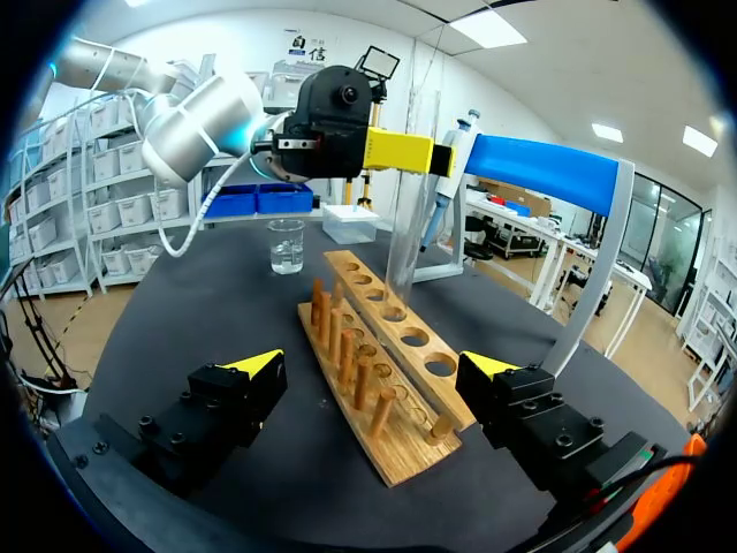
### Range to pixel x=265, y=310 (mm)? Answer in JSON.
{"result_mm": 307}

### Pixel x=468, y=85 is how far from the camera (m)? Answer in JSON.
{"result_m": 2.413}

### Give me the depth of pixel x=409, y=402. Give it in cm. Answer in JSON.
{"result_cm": 19.1}

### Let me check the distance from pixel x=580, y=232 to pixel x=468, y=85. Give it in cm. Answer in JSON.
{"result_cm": 408.4}

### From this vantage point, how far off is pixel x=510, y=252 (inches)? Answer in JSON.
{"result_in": 117.2}

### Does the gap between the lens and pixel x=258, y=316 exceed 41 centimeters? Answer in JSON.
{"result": false}

